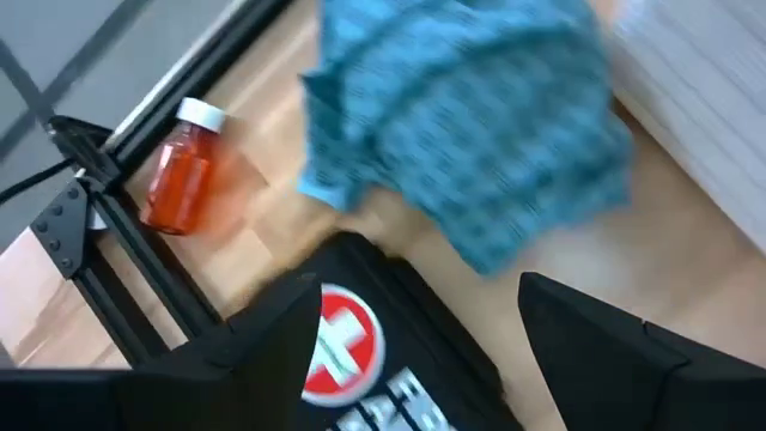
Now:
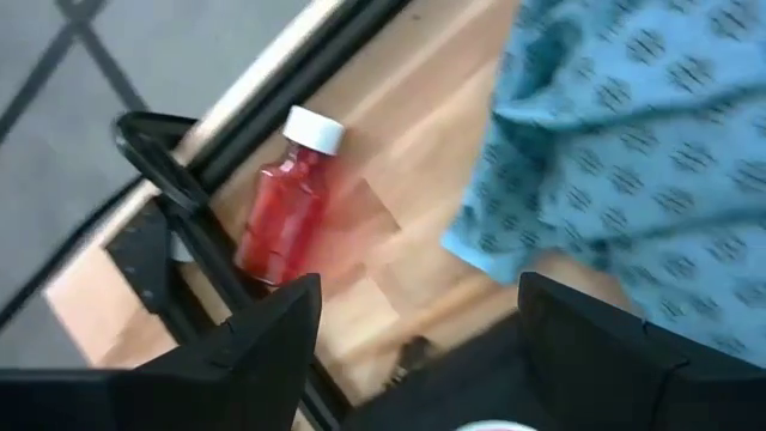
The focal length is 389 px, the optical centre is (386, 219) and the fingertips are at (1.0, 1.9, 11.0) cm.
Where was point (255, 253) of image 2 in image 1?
[159, 210]
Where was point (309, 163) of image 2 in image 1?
[199, 137]
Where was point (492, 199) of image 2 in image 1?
[320, 144]
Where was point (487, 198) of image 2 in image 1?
[317, 143]
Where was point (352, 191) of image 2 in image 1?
[234, 162]
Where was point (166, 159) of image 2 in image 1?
[88, 146]
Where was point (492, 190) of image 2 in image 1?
[319, 138]
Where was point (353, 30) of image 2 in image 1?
[227, 45]
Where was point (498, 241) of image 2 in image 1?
[330, 176]
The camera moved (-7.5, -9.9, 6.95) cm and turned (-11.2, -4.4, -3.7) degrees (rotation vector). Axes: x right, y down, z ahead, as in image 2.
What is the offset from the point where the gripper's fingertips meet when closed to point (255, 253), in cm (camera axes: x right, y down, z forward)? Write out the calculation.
In image 1: (159, 210)
Lens distortion: small
Without the rotation = (159, 210) rotated by (11.2, 4.4, 3.7) degrees = (195, 121)
Parallax in y = 121 − 253 = -132 px
Pixels from centre = 121 − 219 = -98 px
Depth = (focal length × move down − pixels from centre × move ahead) ÷ parallax = (389 × (-9.9) − (-98) × 6.95) ÷ (-132) = (-3851.1 − (-681.1)) ÷ (-132) = -3170 ÷ (-132) = 24.0 cm
Right of the camera = (x − centre x) × depth ÷ focal length = (255 − 386) × 24.0 ÷ 389 = -8.1 cm
Down from the camera = (y − centre y) × depth ÷ focal length = (253 − 219) × 24.0 ÷ 389 = 2.1 cm
Offset = (right, down, depth) − fingertips = (-8.1, 2.1, 24.0) − (1.0, 1.9, 11.0) = (-9.1, 0.2, 13.0) cm
Would closing now pinch that exact spot? no
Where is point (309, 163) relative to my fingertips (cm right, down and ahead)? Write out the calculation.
In image 1: (199, 137)
Lens distortion: small
Without the rotation = (199, 137) rotated by (11.2, 4.4, 3.7) degrees = (232, 46)
Parallax in y = 46 − 163 = -117 px
Pixels from centre = 46 − 219 = -173 px
Depth = (focal length × move down − pixels from centre × move ahead) ÷ parallax = (389 × (-9.9) − (-173) × 6.95) ÷ (-117) = (-3851.1 − (-1202.35)) ÷ (-117) = -2648.75 ÷ (-117) = 22.6 cm
Right of the camera = (x − centre x) × depth ÷ focal length = (309 − 386) × 22.6 ÷ 389 = -4.5 cm
Down from the camera = (y − centre y) × depth ÷ focal length = (163 − 219) × 22.6 ÷ 389 = -3.3 cm
Offset = (right, down, depth) − fingertips = (-4.5, -3.3, 22.6) − (1.0, 1.9, 11.0) = (-5.5, -5.2, 11.6) cm
Would closing now pinch that exact spot? no
